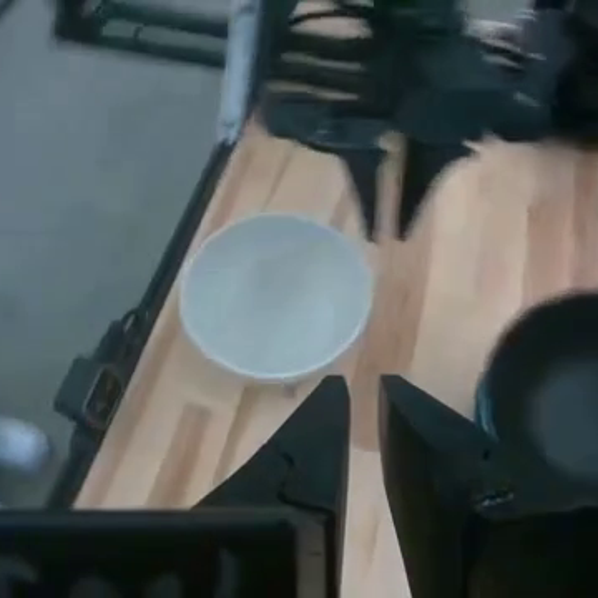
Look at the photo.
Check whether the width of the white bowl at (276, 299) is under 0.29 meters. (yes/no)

yes

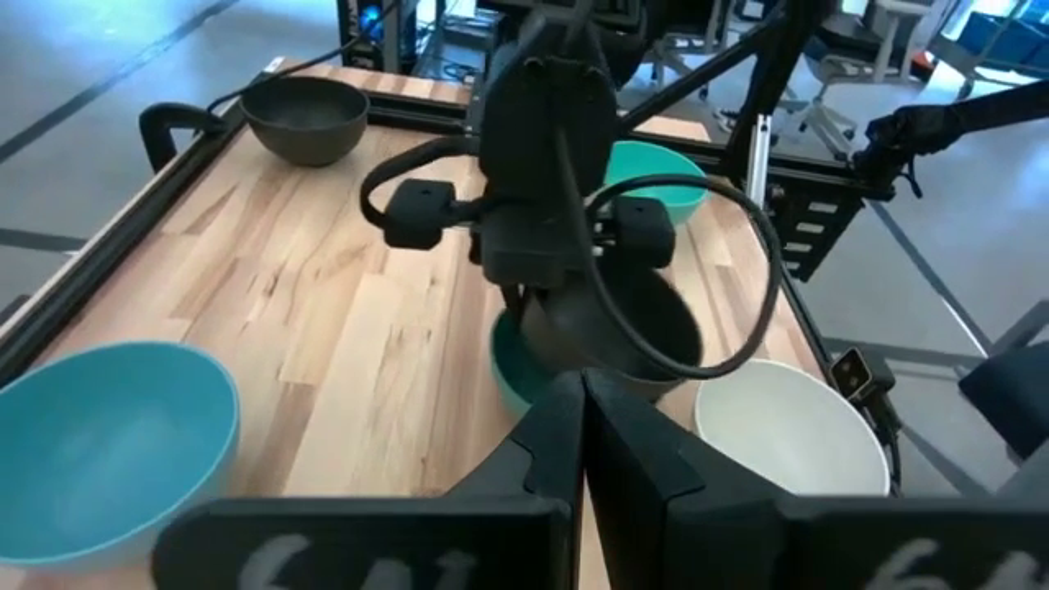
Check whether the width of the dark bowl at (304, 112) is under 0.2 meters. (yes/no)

yes

